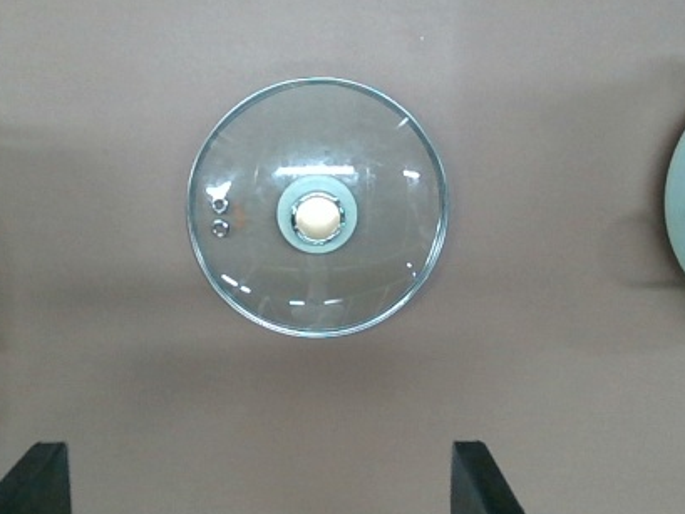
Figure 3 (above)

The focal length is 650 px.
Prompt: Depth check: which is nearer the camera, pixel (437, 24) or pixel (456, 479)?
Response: Pixel (456, 479).

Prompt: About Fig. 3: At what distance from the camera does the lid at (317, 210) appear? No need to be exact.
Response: 544 millimetres.

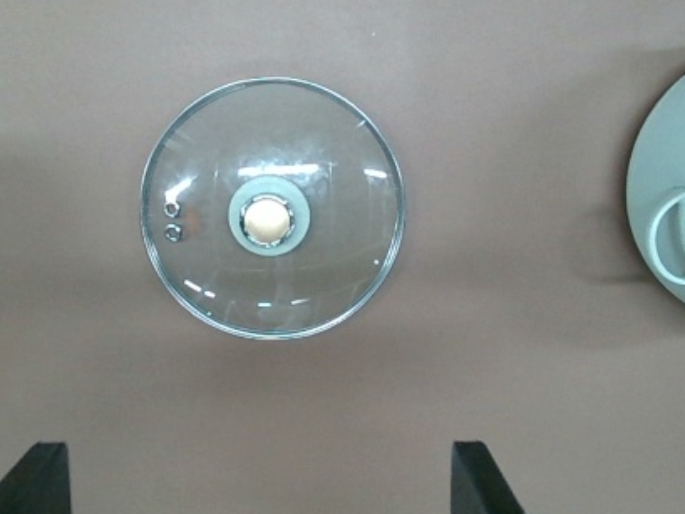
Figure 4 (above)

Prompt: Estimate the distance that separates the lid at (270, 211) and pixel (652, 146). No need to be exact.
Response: 321 millimetres.

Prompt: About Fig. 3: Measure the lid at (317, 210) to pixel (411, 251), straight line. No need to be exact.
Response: 114 millimetres.

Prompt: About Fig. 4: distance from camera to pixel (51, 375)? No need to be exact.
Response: 605 millimetres.

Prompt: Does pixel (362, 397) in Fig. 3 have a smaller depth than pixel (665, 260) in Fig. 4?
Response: Nope.

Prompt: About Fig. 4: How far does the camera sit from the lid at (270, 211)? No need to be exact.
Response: 534 millimetres.

